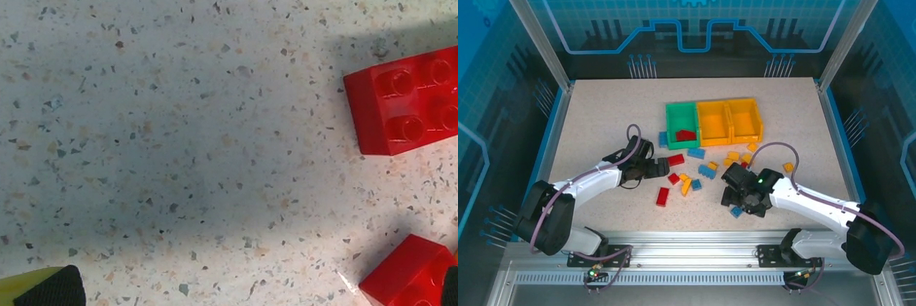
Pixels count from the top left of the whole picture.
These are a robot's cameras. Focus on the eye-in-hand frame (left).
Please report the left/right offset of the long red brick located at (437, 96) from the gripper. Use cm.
right by 6.2
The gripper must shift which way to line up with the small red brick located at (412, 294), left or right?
right
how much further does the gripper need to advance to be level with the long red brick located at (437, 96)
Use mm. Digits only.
62
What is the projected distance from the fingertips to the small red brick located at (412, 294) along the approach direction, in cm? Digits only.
2.8
